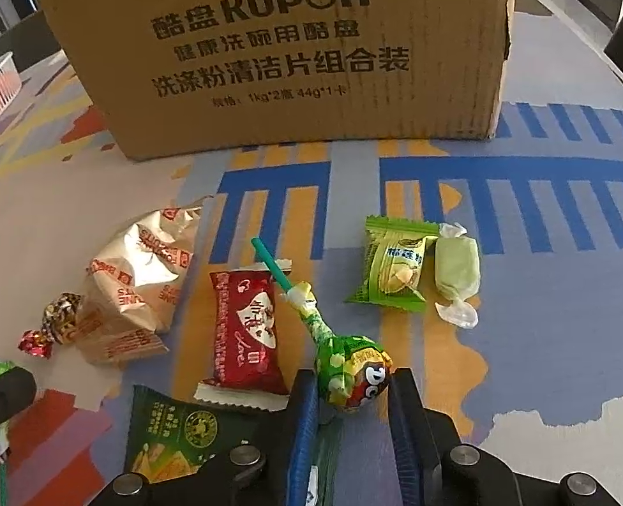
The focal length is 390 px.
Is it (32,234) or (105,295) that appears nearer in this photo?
(105,295)

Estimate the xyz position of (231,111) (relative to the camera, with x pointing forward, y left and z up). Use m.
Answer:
(0.204, 0.045, 0.077)

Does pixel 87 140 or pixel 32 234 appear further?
pixel 87 140

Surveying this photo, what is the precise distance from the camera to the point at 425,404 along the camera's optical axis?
0.412 ft

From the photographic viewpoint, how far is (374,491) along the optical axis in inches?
4.41

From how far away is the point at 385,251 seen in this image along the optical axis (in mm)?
149

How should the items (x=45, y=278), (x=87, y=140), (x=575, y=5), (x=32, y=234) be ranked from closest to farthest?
1. (x=45, y=278)
2. (x=32, y=234)
3. (x=87, y=140)
4. (x=575, y=5)

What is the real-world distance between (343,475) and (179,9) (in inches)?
8.03

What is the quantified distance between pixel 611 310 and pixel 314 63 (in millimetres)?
172

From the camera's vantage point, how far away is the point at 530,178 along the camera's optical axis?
17.4cm

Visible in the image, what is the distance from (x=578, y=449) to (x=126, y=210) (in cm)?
25.6

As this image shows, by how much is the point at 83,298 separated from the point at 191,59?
12.4 centimetres

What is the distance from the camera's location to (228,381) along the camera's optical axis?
129 millimetres

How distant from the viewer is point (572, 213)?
15.8 cm

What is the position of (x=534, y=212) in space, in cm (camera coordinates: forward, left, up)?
(16.3, -10.4, 2.0)

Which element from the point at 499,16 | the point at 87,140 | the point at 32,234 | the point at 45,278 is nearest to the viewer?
the point at 499,16

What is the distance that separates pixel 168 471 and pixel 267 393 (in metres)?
0.048

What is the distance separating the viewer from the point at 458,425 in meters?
0.119

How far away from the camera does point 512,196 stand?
0.171 m

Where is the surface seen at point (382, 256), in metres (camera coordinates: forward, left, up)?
(0.147, -0.027, -0.001)

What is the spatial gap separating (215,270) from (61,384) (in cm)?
10.1

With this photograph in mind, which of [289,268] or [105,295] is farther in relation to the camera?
[289,268]

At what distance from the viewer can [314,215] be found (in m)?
0.186
